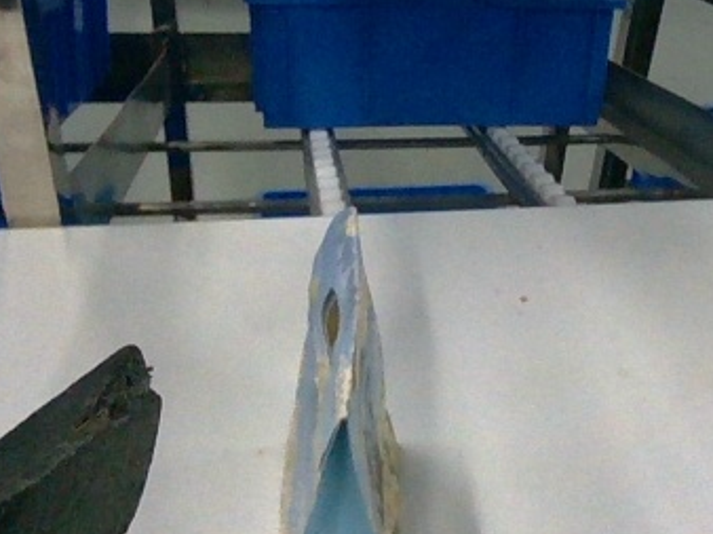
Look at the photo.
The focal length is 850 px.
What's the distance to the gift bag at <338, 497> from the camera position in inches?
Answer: 11.9
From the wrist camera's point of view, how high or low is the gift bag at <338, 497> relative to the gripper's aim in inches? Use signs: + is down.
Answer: 7.0
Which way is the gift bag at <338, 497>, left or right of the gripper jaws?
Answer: left
